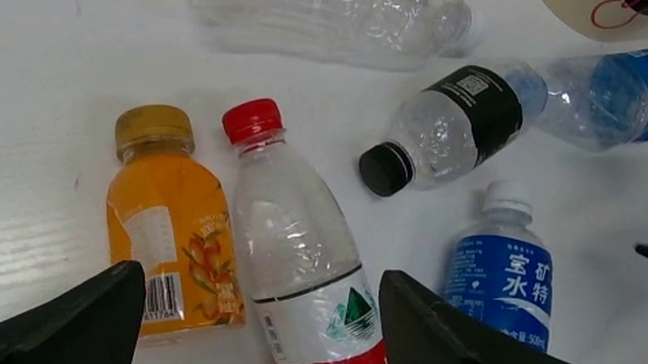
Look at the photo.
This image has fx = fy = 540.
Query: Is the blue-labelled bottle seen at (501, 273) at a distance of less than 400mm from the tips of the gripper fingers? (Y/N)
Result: Y
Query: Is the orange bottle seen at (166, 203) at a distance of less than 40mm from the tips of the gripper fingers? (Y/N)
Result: N
